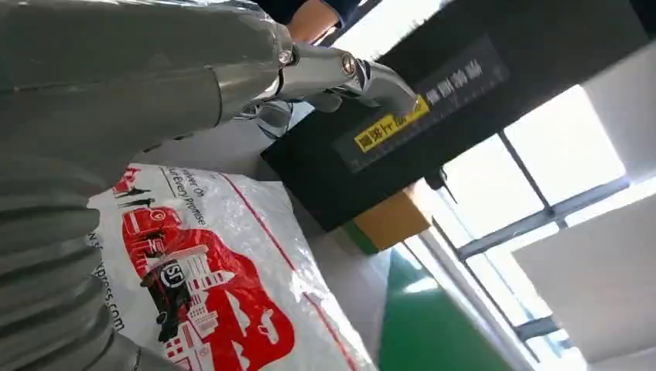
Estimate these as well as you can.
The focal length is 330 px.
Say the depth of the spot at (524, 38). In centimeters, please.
32.5 cm
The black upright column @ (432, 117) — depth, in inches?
15.1 in
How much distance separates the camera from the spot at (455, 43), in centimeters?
34.4 cm
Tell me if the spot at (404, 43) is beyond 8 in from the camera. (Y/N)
Y
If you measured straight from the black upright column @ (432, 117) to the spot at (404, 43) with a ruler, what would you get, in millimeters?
88 mm
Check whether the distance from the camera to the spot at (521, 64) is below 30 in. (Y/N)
Y
